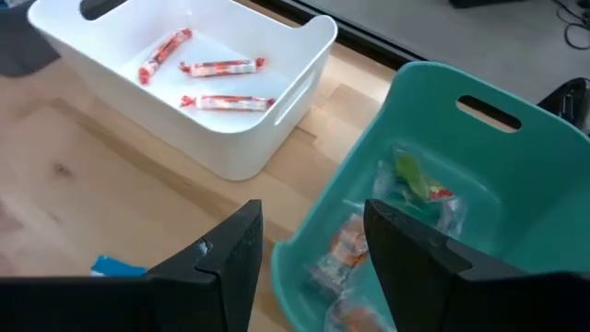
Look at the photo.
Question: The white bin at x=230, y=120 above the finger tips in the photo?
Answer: yes

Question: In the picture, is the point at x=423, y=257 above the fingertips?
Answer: no

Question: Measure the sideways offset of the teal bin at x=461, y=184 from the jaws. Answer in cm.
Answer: right 13.2cm

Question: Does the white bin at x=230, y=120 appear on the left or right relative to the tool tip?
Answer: left

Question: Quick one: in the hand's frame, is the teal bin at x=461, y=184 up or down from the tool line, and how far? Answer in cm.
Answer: down 5.0cm

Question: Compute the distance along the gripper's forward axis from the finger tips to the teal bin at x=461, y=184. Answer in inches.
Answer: about 5.4in

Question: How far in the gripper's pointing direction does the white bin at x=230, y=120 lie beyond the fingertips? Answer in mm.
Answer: about 170mm

